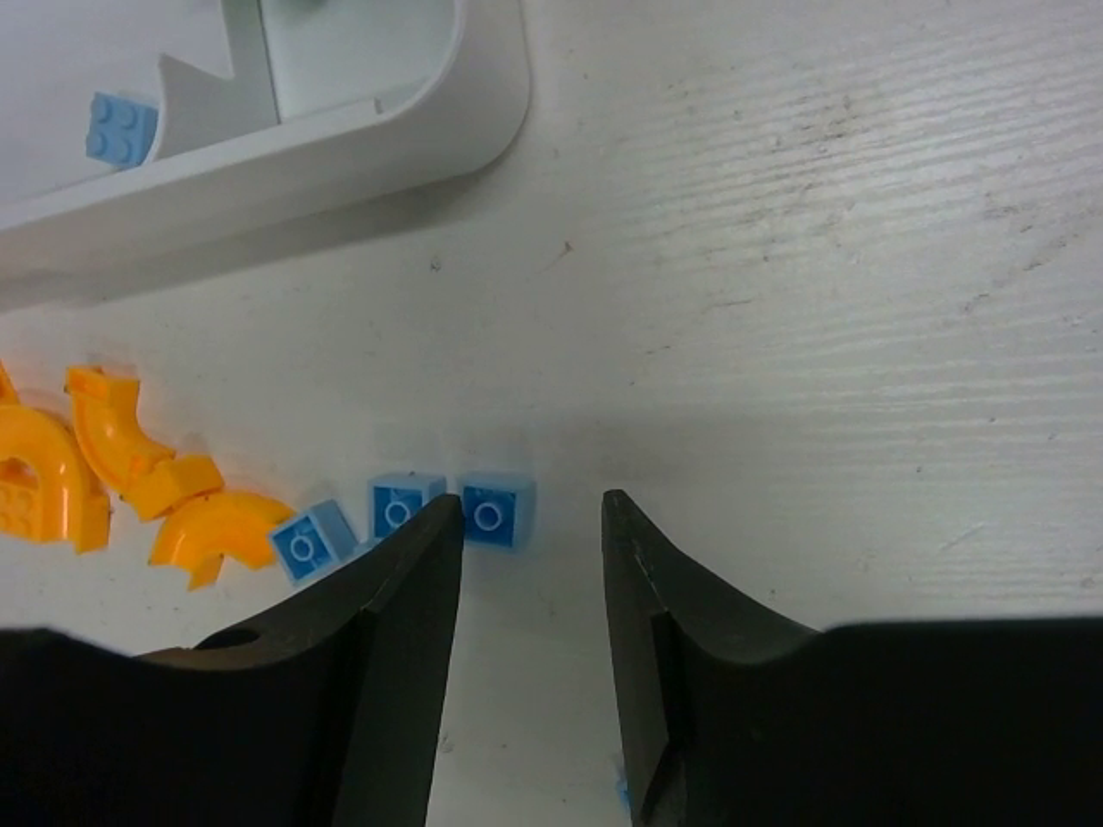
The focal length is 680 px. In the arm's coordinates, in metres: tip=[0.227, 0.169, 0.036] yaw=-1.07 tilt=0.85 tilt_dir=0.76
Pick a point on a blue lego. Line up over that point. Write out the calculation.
Blue lego: pixel (495, 512)
Where the gripper would land: (551, 493)
Error right in the image ~ -0.011 m
Error up in the image ~ -0.004 m
Image right, in the arm's axes = (cos(yaw), sin(yaw)) = (cos(-1.07), sin(-1.07)) = (0.480, -0.877)
Image up, in the arm's axes = (-sin(yaw), cos(yaw)) = (0.877, 0.480)
Move = error right * image right + error up * image up = -0.011 * (0.480, -0.877) + (-0.004) * (0.877, 0.480) = (-0.009, 0.008) m
Target = tip + move = (0.227, 0.169) + (-0.009, 0.008) = (0.218, 0.177) m
Distance to move = sqrt((-0.009)**2 + 0.008**2) = 0.012 m
Lined up before the move (within 0.02 m)? 0.012 < 0.02, so yes
